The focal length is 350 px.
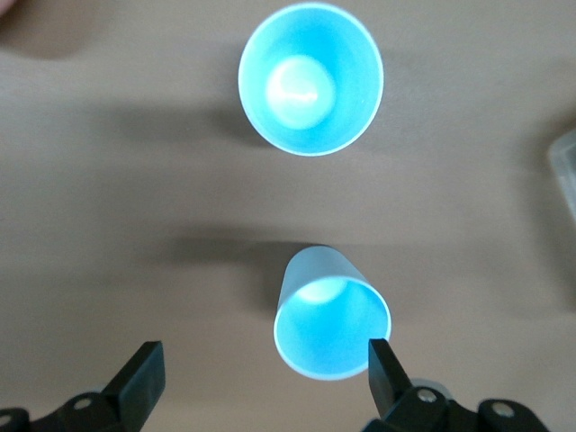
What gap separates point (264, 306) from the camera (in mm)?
314

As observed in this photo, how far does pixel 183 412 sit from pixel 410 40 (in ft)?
1.272

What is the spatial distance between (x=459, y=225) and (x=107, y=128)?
0.299m

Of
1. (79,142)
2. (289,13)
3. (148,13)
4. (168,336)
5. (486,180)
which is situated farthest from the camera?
(168,336)

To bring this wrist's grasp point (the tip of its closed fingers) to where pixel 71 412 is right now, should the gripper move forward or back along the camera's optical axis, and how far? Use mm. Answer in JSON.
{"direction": "back", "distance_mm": 65}

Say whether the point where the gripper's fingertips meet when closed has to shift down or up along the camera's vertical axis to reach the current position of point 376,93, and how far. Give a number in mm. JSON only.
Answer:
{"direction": "up", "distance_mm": 135}

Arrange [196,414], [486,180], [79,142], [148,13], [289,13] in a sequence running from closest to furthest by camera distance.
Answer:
1. [289,13]
2. [148,13]
3. [79,142]
4. [486,180]
5. [196,414]

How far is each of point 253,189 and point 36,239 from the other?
18.6 cm

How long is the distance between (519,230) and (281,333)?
0.745 ft

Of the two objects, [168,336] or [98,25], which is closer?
[98,25]

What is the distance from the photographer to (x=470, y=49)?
0.858ft

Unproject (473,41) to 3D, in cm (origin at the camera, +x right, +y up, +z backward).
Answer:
(13.8, 13.3, -26.0)

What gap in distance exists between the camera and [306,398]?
1.123ft

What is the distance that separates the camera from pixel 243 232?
29.5cm

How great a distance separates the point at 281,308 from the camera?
22.3cm

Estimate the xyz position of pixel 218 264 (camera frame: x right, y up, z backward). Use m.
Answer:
(-0.062, -0.040, -0.301)

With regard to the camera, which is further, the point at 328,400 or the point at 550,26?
the point at 328,400

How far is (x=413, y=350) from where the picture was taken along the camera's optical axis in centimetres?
33.3

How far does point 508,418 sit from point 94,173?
0.296m

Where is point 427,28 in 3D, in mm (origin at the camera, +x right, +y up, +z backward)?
(102, 141, -256)

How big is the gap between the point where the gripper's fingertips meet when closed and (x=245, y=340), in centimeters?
17.0

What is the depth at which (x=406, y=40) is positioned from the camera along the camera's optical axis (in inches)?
10.16

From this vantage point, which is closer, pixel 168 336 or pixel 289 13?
pixel 289 13

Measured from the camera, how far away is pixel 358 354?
0.245 m

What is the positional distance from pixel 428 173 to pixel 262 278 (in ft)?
0.547

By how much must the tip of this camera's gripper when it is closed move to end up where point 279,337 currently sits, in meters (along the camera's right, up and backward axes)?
(0.003, -0.022, -0.072)

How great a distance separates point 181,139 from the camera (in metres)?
0.271
